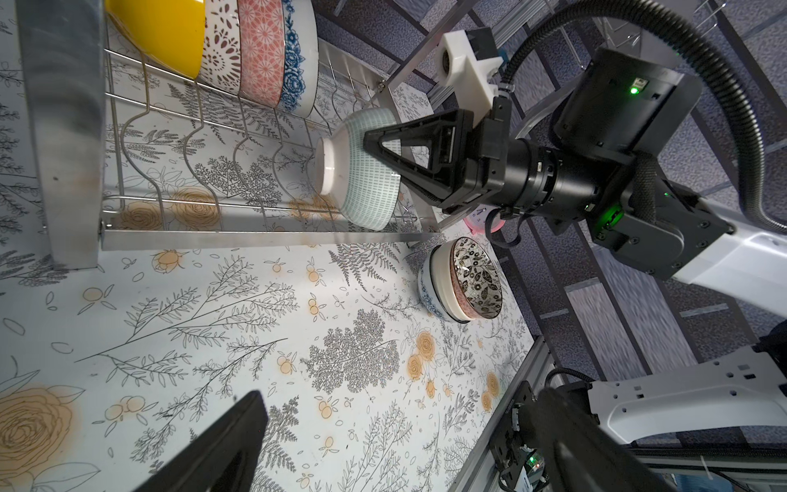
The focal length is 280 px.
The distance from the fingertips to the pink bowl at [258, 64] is twenty-nine centimetres.
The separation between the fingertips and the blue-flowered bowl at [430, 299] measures thirty centimetres.
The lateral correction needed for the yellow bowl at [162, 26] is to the left.
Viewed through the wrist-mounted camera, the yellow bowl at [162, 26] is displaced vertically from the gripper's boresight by thirteen centimetres up.
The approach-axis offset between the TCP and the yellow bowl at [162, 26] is nineteen centimetres.
